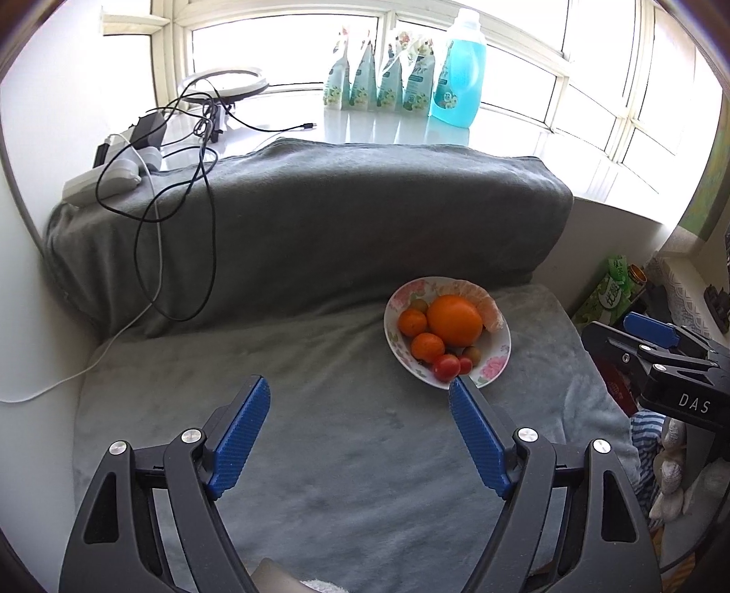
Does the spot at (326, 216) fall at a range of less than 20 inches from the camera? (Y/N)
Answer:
Y.
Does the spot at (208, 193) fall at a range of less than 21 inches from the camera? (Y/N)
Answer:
Y.
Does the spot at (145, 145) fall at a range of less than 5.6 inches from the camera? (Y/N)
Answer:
N.
